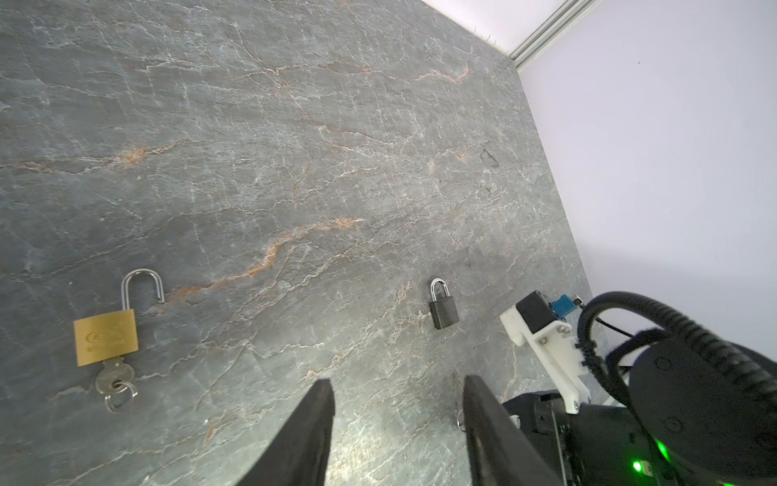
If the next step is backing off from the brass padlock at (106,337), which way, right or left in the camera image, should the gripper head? right
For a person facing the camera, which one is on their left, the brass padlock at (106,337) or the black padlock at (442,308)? the black padlock
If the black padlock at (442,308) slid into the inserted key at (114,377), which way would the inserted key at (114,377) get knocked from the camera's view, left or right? left
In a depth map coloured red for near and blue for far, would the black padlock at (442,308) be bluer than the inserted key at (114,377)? yes
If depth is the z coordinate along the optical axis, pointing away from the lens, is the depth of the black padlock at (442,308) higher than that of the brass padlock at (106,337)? yes
